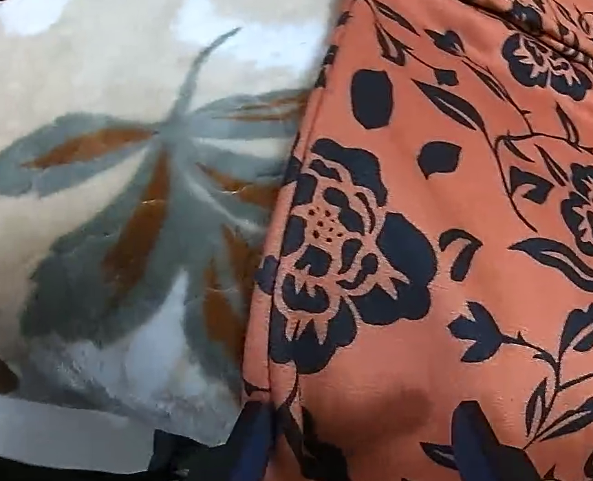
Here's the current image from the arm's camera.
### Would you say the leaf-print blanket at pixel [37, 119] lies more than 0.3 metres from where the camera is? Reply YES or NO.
NO

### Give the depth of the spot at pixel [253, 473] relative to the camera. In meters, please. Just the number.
0.087

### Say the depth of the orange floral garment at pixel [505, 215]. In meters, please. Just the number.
0.140

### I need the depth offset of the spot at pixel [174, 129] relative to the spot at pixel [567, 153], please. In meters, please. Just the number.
-0.037

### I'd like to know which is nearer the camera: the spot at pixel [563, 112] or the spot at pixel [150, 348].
spot at pixel [150, 348]

